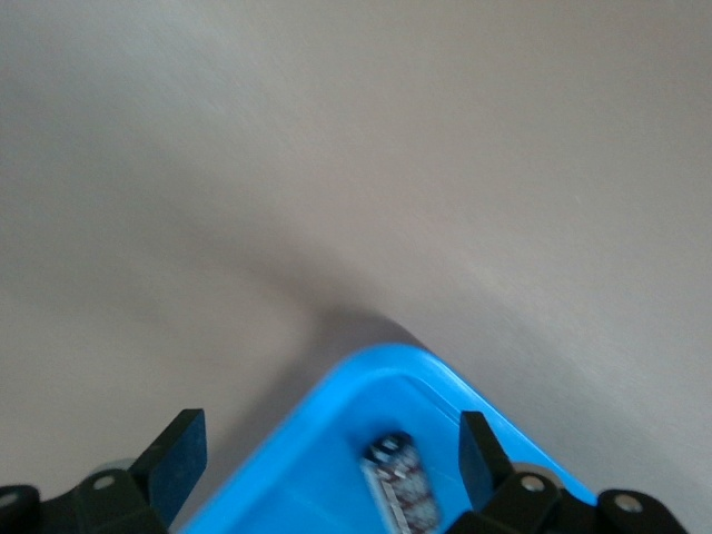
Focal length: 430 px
The distance between the camera and the spot at [372, 312] comes out to 23 cm.
Relative to the camera, the spot at [304, 472] sits at a depth of 24 cm.
As far as I can tell, the spot at [71, 209] is 22 cm from the camera.
The spot at [42, 344] lies at roughly 23 cm from the camera.
The distance from the camera to the spot at [590, 33] is 21 cm.
The straight-line distance between the spot at [372, 312] and the spot at [590, 33] is 18 cm.
